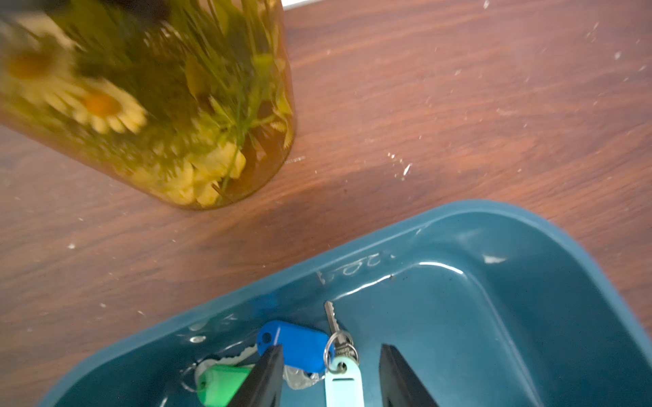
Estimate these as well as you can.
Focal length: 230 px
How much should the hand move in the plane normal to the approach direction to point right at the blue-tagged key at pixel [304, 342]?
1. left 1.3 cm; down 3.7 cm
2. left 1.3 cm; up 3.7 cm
1
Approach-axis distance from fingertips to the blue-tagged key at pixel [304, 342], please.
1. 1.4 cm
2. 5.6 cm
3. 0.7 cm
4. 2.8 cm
4
